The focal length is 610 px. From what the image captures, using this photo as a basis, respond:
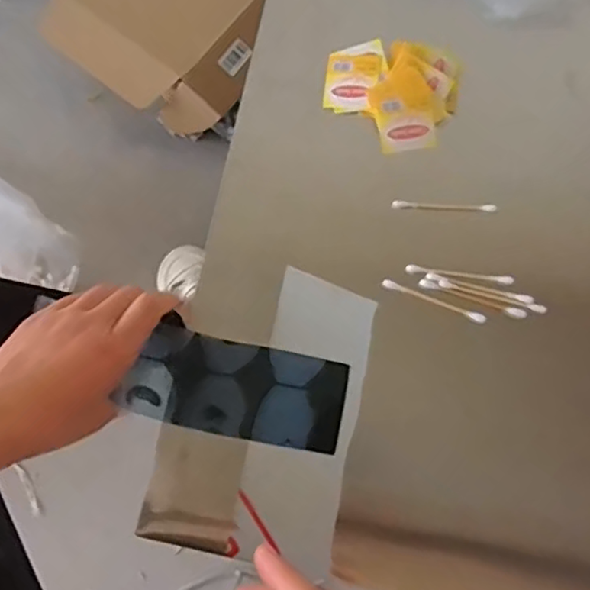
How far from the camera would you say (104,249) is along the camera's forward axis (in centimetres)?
94.4

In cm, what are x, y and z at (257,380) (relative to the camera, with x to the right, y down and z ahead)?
(-2.5, 5.7, 40.6)

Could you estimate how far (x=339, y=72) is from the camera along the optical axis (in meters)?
0.446

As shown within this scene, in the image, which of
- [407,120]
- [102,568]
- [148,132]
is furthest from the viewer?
[148,132]

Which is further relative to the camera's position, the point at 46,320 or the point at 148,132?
the point at 148,132

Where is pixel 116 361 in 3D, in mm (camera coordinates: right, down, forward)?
(-106, 40, 361)

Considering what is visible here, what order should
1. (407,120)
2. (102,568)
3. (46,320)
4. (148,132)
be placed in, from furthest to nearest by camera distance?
(148,132)
(102,568)
(407,120)
(46,320)

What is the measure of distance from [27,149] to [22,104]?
0.251ft

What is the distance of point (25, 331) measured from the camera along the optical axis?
37.0cm

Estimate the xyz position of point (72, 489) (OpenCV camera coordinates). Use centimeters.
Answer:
(-30.8, 27.0, 84.2)

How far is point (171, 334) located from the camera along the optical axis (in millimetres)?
396

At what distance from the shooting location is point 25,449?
342 mm

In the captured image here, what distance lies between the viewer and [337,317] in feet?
1.340

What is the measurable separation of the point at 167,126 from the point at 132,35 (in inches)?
8.20

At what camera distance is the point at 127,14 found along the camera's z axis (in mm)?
968

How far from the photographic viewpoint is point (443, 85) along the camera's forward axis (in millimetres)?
436

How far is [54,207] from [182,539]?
0.674 m

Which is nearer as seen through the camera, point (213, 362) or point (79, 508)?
point (213, 362)

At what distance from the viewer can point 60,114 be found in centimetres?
95.3

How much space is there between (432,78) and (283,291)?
0.187 meters

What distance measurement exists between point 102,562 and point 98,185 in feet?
1.776

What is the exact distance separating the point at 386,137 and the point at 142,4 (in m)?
0.712

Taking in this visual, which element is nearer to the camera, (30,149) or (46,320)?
(46,320)
